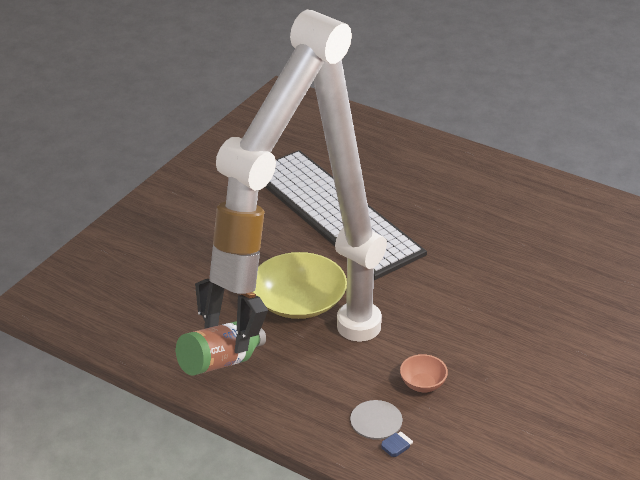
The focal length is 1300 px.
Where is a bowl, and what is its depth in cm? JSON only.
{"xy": [300, 284], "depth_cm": 248.2}
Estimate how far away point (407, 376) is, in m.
2.279
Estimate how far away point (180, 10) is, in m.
4.975
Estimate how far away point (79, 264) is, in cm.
253.7
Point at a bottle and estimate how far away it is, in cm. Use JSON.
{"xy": [213, 348], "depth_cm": 199.5}
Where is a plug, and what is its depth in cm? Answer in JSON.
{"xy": [396, 444], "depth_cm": 215.2}
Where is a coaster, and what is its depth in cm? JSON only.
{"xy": [376, 419], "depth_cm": 220.6}
